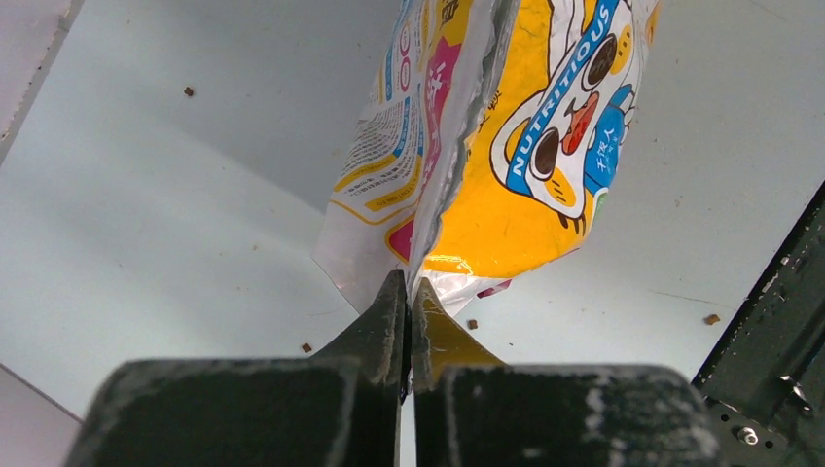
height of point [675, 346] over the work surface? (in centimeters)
Relative to the work surface, the height of point [675, 346] is 0.0 centimetres.

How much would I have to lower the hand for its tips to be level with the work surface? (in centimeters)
The fingertips are 24.3 centimetres off the work surface.

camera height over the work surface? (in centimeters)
The camera is 39.1 centimetres above the work surface.

